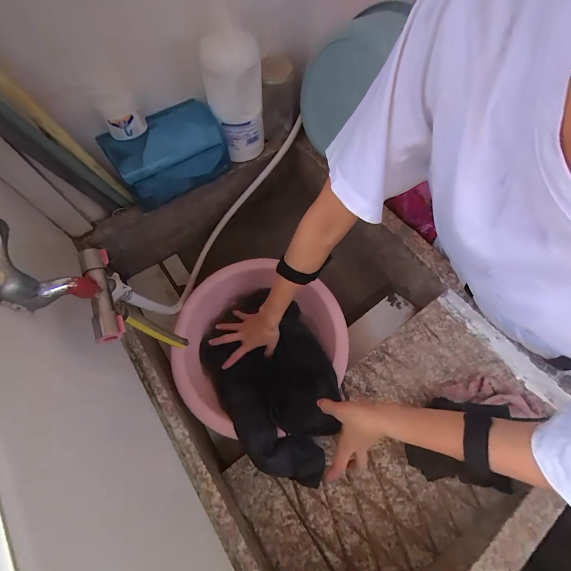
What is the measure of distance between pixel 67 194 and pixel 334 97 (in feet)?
1.83

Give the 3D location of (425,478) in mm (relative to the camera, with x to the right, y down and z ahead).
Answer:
(230, 317, 497)

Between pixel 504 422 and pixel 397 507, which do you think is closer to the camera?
pixel 504 422

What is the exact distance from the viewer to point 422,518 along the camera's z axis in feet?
1.58

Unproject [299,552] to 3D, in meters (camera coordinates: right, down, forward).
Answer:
(0.022, 0.429, 0.487)

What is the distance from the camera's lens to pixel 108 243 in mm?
590

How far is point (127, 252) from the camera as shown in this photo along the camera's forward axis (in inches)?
25.71

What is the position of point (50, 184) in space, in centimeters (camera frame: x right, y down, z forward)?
(-38.5, -16.7, 44.5)

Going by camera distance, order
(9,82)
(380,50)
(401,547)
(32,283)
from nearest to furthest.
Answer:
(32,283) < (9,82) < (401,547) < (380,50)

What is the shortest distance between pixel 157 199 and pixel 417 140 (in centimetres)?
49.4

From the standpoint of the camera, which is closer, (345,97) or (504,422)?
(504,422)

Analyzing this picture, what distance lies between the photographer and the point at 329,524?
496mm

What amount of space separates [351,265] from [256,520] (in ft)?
1.77

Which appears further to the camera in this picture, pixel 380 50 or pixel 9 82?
pixel 380 50

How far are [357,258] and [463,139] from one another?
48.7 centimetres

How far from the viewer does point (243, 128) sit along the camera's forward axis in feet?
1.88

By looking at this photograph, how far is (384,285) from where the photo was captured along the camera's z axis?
0.70 m

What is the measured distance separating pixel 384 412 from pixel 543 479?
0.16 meters

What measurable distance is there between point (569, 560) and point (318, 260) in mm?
643

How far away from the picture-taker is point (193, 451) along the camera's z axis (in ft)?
1.42

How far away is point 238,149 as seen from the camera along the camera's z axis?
61.1 centimetres

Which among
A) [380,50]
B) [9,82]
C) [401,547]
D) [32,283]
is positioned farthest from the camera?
[380,50]

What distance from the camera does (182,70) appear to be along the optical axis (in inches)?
20.42
